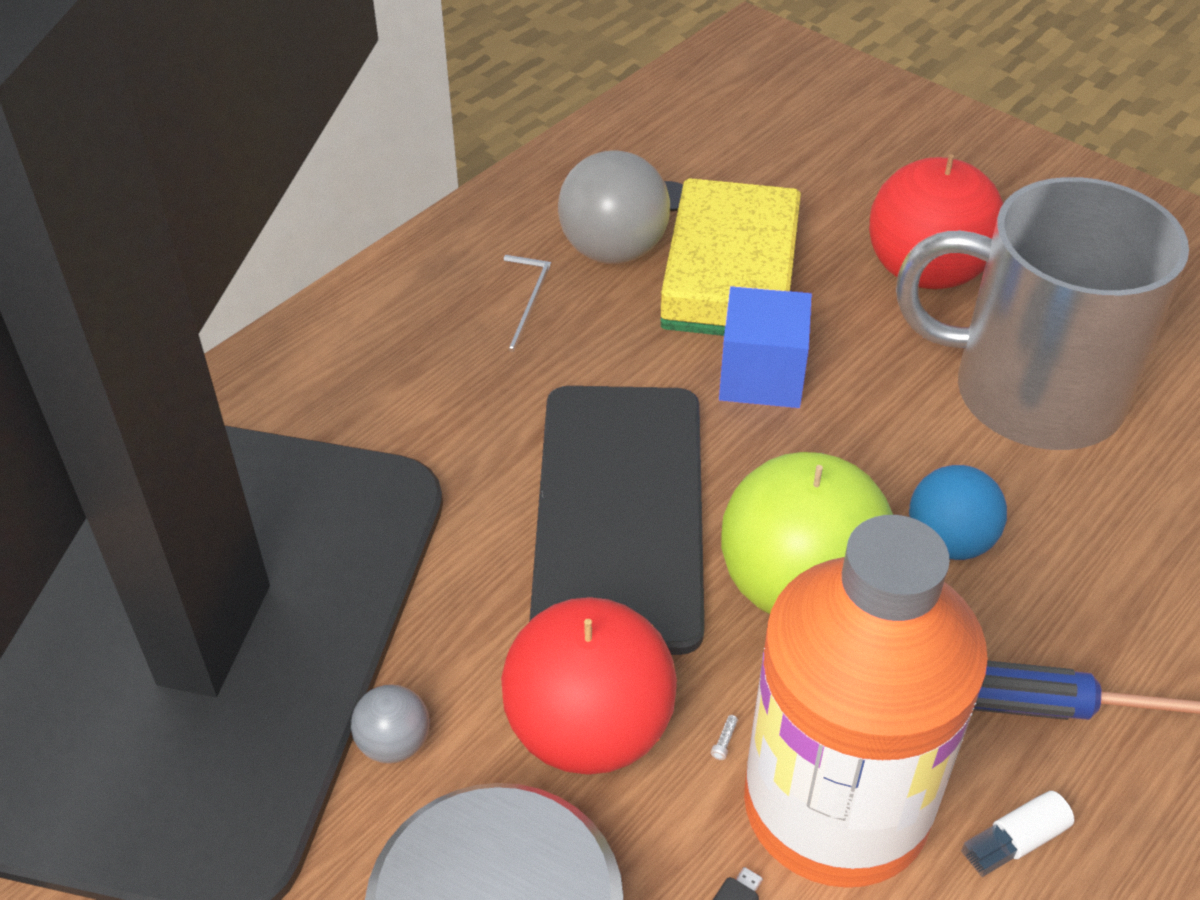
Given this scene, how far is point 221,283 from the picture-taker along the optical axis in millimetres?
552

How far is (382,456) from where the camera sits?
0.631 meters

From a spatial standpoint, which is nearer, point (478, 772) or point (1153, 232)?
point (478, 772)

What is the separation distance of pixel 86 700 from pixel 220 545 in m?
0.085

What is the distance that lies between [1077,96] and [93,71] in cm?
217.6

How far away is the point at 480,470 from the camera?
0.639 metres

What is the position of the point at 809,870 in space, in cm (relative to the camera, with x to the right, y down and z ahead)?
(7.4, 14.8, 50.1)

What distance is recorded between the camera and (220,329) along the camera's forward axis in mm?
1130

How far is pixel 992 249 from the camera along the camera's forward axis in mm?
615

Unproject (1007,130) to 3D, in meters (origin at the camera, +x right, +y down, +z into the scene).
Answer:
(0.233, -0.183, 0.814)

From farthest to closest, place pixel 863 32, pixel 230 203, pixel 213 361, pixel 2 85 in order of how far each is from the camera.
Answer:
pixel 863 32 → pixel 213 361 → pixel 230 203 → pixel 2 85

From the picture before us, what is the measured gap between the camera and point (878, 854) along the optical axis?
1.599 feet

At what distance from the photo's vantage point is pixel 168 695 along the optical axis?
21.54 inches

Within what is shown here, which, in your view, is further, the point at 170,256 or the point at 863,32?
the point at 863,32

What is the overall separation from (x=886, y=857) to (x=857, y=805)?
0.042 m

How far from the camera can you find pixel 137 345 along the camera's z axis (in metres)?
0.439

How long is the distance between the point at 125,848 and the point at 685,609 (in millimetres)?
228
